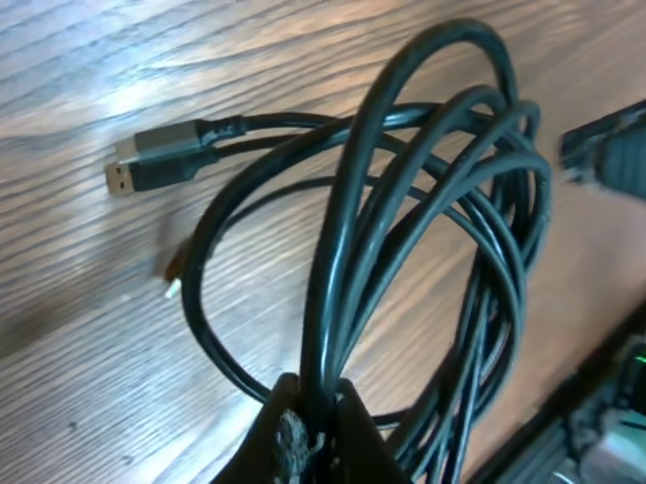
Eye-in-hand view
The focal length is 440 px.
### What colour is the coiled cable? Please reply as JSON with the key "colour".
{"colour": "black"}

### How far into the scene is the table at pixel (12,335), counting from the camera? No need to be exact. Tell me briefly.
Close to 0.17 m.

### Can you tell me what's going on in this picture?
A gripper is holding a coiled dark cable with its connectors lying over a wood-grained surface, while some blurry objects sit off to the right.

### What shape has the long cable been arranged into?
Loose, overlapping loops

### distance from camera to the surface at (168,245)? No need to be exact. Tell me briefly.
About 0.20 m.

